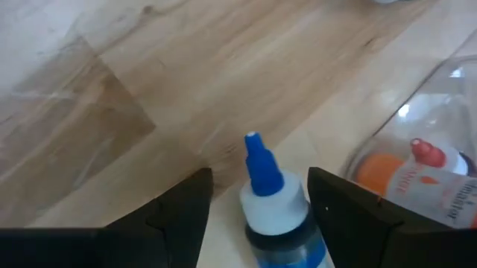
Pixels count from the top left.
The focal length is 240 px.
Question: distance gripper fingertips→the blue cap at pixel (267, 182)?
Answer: 13 mm.

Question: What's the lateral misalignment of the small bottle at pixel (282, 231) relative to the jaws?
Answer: Right: 7 mm.

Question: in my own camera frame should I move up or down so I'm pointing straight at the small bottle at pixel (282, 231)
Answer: Down.

